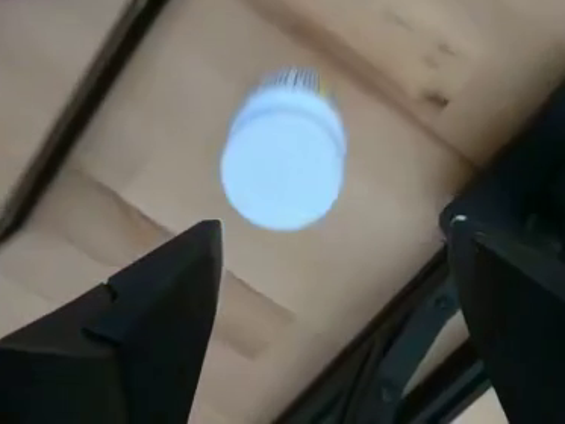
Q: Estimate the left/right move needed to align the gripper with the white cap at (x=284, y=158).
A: left: 15 mm
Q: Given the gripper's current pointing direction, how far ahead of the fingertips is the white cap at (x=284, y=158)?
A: approx. 66 mm
